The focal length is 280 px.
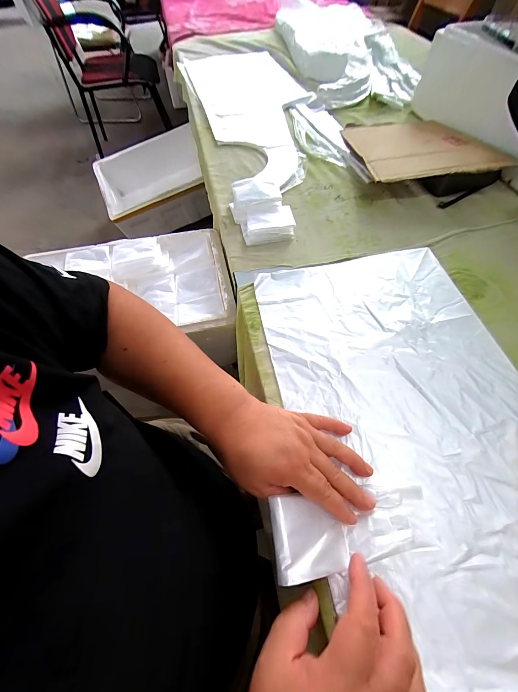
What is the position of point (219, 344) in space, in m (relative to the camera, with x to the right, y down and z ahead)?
(-0.075, -0.002, 0.527)

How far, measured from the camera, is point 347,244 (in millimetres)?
489

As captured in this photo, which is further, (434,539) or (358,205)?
(358,205)

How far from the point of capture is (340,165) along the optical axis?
0.63m

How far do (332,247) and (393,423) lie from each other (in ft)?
1.01

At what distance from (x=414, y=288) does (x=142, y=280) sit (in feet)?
1.65

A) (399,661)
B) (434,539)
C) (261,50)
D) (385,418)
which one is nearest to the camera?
(399,661)

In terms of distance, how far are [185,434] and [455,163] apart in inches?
25.38

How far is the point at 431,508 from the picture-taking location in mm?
286

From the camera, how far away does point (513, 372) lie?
35.9 cm

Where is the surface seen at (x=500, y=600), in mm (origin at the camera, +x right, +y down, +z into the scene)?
(219, 230, 251)

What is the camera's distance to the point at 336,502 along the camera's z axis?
269mm

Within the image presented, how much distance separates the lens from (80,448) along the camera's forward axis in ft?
0.55

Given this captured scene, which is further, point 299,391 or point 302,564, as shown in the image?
point 299,391

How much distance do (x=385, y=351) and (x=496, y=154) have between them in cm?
42.9

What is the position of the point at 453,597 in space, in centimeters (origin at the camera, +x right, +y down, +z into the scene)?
(17.8, 23.0, 25.4)

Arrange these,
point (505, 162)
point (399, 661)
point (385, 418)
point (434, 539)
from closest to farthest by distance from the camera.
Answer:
point (399, 661) → point (434, 539) → point (385, 418) → point (505, 162)

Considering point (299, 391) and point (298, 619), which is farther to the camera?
point (299, 391)

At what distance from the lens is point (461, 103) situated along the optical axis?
0.64m

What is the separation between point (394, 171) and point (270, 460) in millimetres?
549

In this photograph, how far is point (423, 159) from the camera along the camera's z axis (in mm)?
519

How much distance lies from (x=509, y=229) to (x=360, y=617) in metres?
0.62

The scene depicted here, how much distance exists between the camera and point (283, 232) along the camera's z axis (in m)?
0.50
